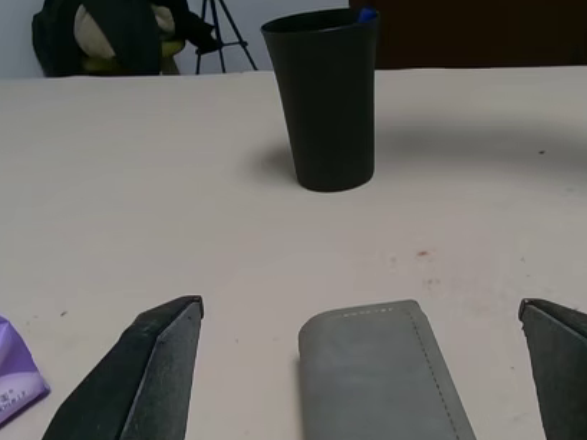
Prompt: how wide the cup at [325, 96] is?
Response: about 6.4 cm

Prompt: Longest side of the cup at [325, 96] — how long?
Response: about 13.4 cm

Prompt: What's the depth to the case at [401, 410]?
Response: about 19.7 cm

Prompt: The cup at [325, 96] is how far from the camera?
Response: about 37.2 cm

